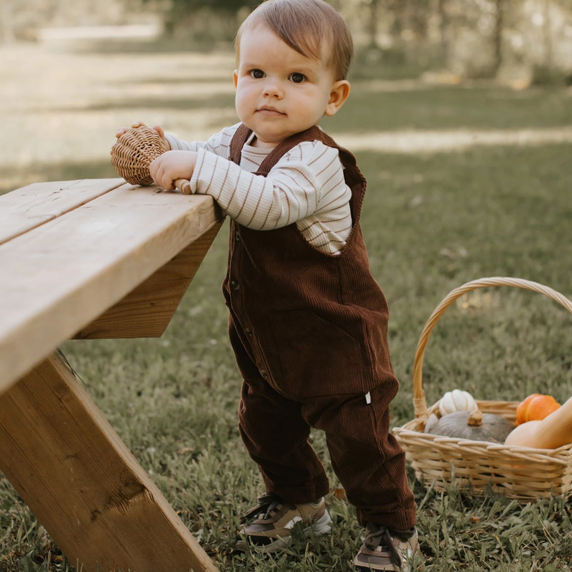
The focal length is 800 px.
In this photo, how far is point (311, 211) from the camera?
171 centimetres

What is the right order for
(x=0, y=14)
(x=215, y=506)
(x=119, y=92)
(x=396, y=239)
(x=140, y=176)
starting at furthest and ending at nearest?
(x=0, y=14) > (x=119, y=92) > (x=396, y=239) > (x=215, y=506) > (x=140, y=176)

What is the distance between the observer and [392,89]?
15377 mm

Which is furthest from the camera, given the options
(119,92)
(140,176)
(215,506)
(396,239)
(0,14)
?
(0,14)

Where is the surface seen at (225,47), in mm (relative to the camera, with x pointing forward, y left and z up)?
(33291, 2546, 9966)

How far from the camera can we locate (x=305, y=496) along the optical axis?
222cm

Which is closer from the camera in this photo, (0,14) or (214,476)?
(214,476)

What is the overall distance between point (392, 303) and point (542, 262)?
1010 mm

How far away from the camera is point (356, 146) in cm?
850

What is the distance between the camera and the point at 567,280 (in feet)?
13.1

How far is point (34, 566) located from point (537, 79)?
586 inches

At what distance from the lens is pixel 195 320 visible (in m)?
3.79

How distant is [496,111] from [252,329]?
10.1 m

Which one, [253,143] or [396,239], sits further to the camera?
[396,239]

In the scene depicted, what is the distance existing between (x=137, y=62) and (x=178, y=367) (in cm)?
2392

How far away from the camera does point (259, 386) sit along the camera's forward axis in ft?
6.80

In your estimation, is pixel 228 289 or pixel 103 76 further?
pixel 103 76

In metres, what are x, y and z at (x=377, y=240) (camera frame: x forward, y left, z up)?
(4.84, -0.55, 0.27)

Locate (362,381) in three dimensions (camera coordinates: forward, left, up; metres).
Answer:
(1.86, -0.18, -0.22)

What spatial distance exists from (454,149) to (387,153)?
698 millimetres

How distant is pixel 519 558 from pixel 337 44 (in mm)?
1321

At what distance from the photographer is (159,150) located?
1.73 meters

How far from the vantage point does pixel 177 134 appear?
9.08m
